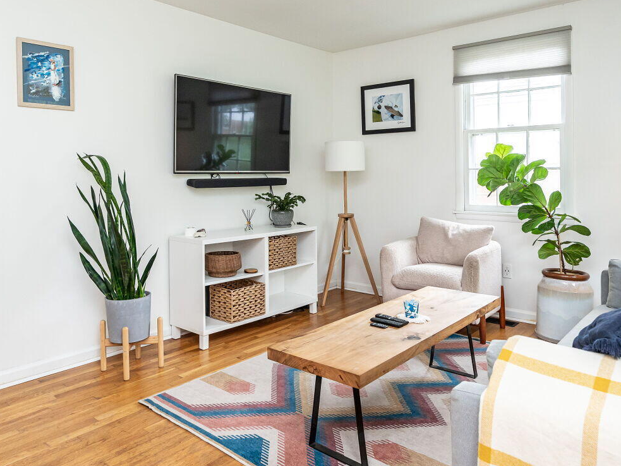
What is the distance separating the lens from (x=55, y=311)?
313 cm

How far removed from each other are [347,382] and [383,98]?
3434mm

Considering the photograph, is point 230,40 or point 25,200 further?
point 230,40

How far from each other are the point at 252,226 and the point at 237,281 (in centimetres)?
52

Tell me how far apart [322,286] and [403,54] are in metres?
2.34

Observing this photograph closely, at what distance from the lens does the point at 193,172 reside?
3.78 m

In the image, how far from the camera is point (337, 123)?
203 inches

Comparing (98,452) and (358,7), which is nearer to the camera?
(98,452)

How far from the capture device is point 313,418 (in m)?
2.17

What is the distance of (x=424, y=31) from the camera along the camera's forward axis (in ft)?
14.3

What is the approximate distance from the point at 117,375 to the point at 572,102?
3.62 m

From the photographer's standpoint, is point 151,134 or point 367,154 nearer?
point 151,134

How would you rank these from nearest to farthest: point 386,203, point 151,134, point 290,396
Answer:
1. point 290,396
2. point 151,134
3. point 386,203

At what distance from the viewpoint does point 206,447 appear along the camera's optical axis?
2.21m

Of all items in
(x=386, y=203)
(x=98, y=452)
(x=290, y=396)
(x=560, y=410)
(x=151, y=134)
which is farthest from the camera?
(x=386, y=203)

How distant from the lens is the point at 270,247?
13.3 feet

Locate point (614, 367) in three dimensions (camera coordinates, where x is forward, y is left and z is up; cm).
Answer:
(123, -74, -33)

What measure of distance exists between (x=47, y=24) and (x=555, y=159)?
3.59 m

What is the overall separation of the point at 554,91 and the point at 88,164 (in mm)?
3357

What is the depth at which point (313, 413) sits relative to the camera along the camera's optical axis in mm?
2206

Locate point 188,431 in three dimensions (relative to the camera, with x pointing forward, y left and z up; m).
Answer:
(2.35, 0.55, -0.90)

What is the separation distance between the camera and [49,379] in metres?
3.00

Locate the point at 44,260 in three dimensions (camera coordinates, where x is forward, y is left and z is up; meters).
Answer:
(3.07, 1.57, -0.16)
